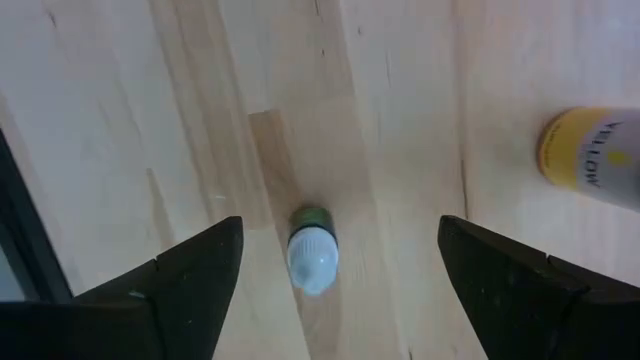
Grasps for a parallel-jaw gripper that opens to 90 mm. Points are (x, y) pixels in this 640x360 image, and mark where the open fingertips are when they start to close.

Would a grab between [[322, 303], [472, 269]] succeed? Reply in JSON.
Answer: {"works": false, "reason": "misses"}

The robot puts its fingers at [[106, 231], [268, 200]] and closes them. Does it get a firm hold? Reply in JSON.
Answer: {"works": false, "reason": "misses"}

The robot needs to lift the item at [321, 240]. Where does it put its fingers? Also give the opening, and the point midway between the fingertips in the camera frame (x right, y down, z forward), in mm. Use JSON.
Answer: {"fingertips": [[262, 239], [361, 235]], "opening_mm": 40, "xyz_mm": [-3, 23, 131]}

